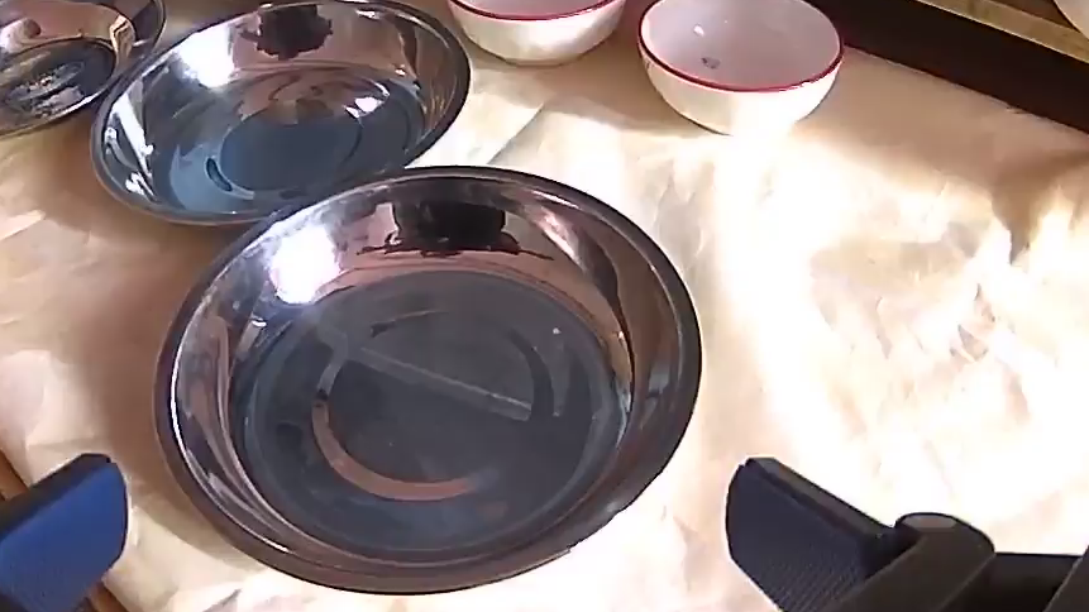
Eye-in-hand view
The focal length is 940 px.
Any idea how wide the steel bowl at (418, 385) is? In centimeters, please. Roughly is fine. My estimate is 16 cm.
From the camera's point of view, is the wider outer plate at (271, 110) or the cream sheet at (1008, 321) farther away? The wider outer plate is the more distant one.
